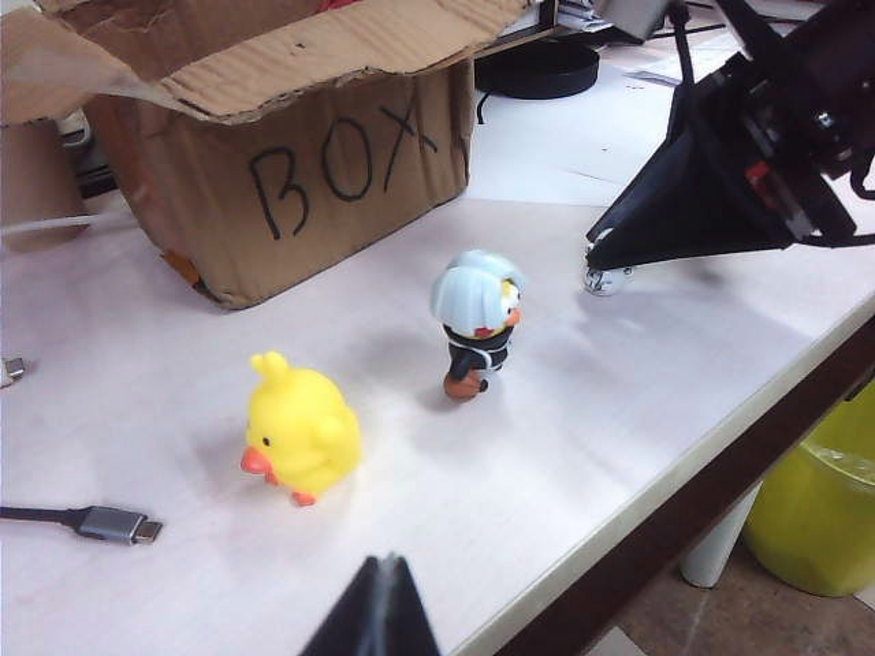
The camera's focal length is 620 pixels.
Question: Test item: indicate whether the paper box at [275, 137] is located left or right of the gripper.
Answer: It's left for the paper box at [275, 137].

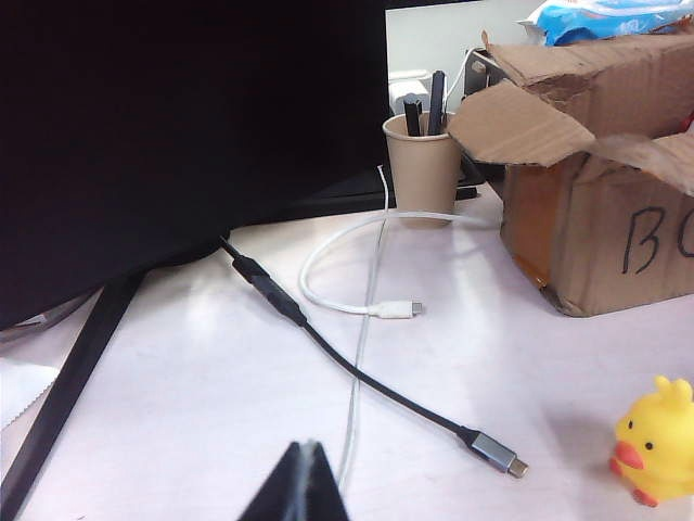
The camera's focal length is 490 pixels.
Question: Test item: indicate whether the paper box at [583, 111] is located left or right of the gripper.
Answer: It's right for the paper box at [583, 111].

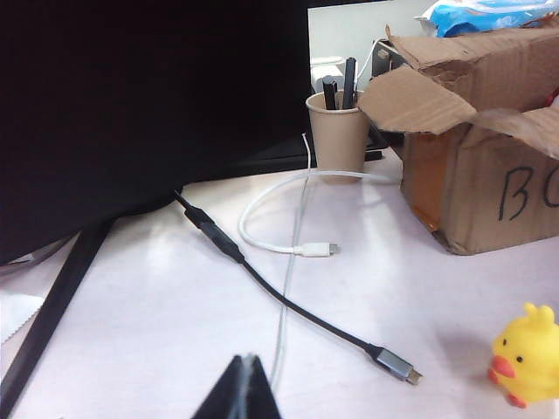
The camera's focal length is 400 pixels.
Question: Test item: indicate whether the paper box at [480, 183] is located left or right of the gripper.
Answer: It's right for the paper box at [480, 183].

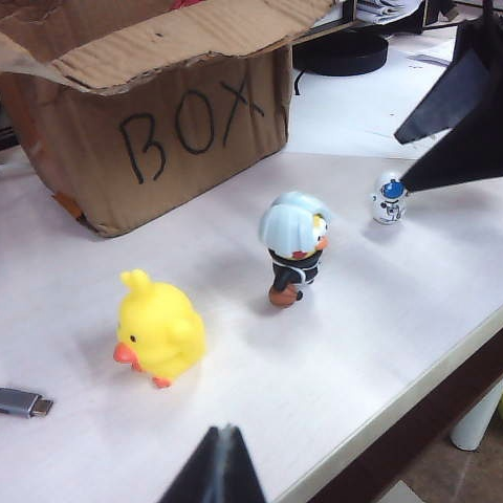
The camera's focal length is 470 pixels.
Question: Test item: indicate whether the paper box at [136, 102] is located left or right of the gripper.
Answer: It's left for the paper box at [136, 102].

